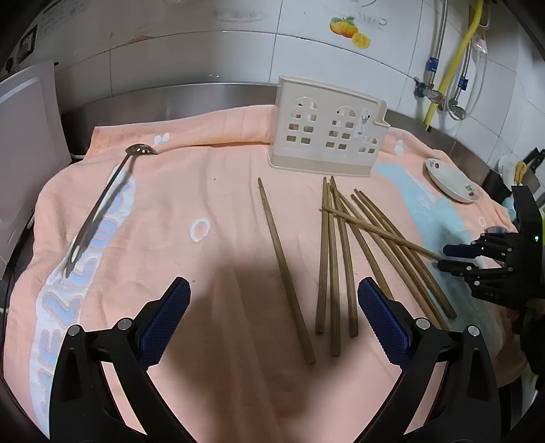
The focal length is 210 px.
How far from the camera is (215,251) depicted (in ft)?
0.681

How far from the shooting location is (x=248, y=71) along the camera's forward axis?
32.4 centimetres

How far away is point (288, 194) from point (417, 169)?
0.393 meters

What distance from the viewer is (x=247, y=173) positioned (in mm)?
311

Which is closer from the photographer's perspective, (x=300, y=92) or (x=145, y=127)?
(x=300, y=92)

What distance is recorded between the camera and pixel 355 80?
35.9 cm

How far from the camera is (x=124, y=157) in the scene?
0.830 feet

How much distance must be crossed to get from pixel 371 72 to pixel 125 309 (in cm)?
57.6

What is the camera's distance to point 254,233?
23.3cm

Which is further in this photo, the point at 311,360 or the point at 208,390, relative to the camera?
the point at 311,360

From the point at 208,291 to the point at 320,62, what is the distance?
1.426ft

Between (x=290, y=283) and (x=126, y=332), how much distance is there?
6.17 inches

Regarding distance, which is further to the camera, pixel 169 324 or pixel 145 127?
pixel 145 127

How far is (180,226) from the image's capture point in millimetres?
223

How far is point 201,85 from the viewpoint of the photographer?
0.305 meters

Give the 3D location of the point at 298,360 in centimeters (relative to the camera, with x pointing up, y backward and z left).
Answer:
(-11.6, -14.4, -2.0)

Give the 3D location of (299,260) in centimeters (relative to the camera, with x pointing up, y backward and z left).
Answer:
(-4.2, -21.7, -2.7)
